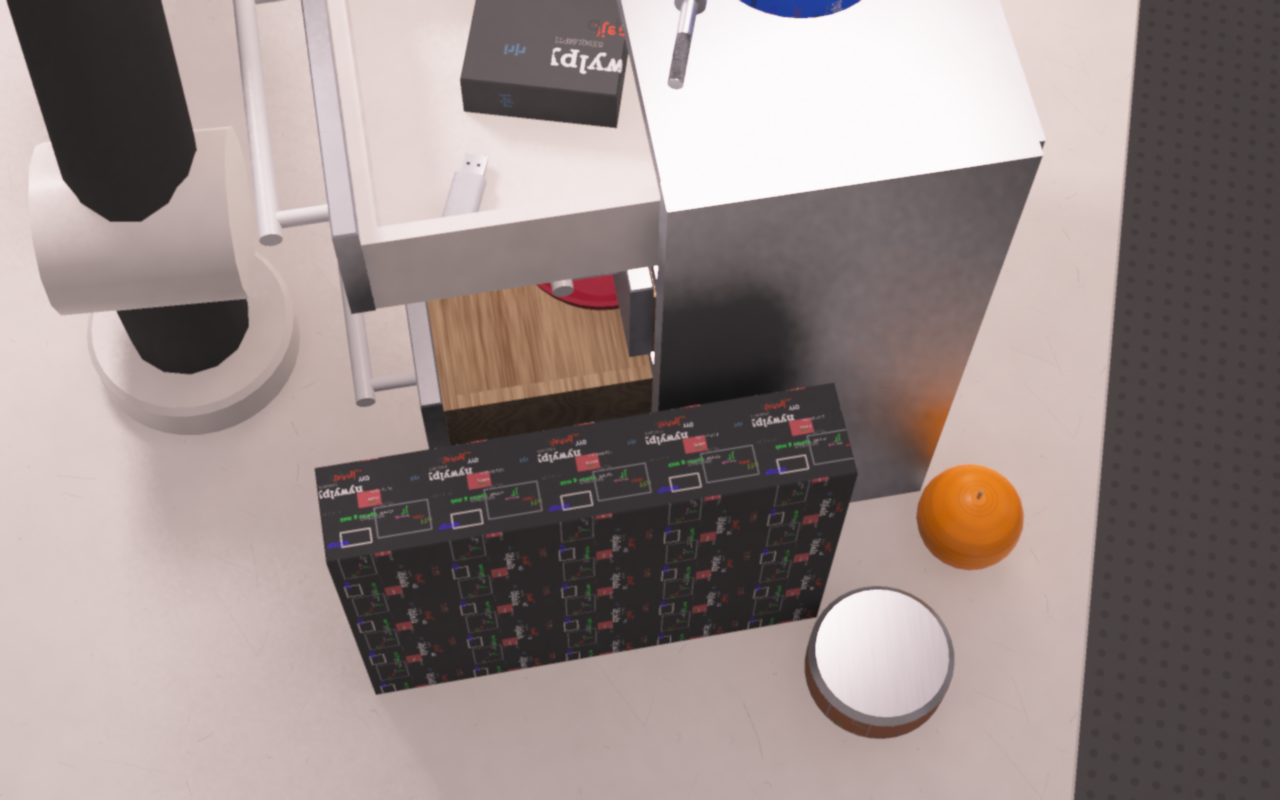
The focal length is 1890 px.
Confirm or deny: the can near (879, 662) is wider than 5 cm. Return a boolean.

True

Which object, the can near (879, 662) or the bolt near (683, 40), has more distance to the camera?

The can.

